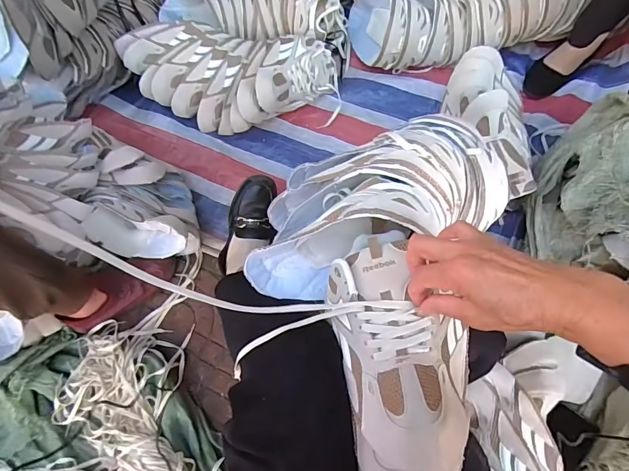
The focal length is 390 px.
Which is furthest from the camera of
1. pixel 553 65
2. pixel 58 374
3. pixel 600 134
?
pixel 553 65

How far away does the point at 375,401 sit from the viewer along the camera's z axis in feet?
1.177

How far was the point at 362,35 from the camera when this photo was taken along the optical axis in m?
1.018

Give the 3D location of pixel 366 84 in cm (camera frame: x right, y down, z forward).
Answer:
(12.7, -37.4, 96.4)

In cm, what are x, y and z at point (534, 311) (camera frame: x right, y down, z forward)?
(16.4, 5.6, 29.1)

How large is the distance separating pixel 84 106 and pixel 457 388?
100.9 centimetres

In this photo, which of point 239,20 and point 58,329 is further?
point 239,20

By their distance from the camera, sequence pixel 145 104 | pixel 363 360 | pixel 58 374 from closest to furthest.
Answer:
pixel 363 360 → pixel 58 374 → pixel 145 104

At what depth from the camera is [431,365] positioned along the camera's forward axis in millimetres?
368

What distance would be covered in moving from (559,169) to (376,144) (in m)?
0.441

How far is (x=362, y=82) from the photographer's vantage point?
96.8 centimetres

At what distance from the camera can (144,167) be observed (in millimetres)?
774

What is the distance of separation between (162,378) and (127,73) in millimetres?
740

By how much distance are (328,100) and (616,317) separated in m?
0.818

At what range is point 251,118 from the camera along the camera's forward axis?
2.833 ft

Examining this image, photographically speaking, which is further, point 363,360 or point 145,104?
point 145,104

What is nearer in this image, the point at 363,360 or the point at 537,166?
the point at 363,360

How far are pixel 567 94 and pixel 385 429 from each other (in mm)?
928

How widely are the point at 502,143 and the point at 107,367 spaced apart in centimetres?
86.7

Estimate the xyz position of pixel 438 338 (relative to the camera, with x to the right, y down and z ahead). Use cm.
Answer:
(12.1, 10.1, 38.2)

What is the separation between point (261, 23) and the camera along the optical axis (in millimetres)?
927

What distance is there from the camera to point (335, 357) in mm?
402

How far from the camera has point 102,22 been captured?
2.880 ft
